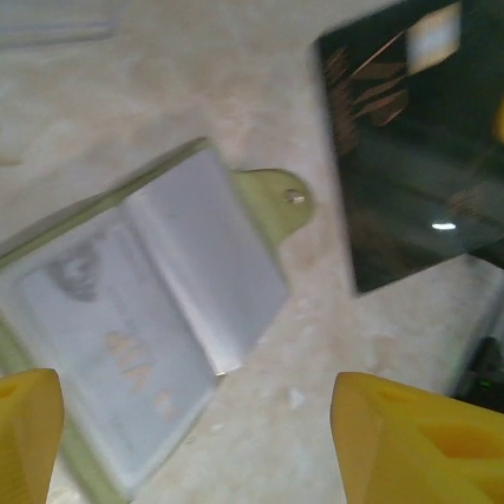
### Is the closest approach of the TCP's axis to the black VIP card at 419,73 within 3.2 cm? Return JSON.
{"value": false}

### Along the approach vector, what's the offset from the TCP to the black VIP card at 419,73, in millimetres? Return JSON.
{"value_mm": 36}

